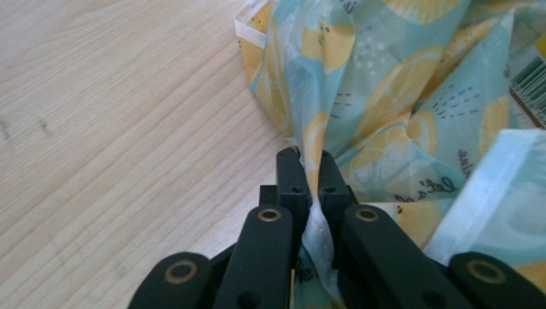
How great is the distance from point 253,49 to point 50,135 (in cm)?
12.6

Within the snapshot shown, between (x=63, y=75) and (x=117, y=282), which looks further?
(x=63, y=75)

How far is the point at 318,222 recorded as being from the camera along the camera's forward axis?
0.259ft

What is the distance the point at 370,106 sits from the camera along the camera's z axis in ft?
0.403

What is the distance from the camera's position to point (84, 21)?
189mm

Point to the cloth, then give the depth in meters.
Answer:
(398, 97), 0.113 meters

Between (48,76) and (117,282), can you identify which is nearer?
(117,282)

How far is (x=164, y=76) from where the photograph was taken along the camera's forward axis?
162 mm

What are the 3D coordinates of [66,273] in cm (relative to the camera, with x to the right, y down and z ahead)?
(-9.6, 5.5, 12.9)

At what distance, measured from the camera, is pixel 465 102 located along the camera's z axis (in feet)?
0.335

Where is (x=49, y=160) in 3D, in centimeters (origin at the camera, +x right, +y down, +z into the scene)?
(-12.3, 0.3, 15.3)

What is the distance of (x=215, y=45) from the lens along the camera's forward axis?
0.541ft

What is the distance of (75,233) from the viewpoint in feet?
0.443

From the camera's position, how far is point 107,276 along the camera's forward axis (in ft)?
0.412

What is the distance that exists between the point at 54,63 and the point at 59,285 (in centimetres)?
13.6

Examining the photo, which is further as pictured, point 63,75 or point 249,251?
point 63,75

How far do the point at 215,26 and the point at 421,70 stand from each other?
119 millimetres

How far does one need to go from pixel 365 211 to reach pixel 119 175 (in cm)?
12.5
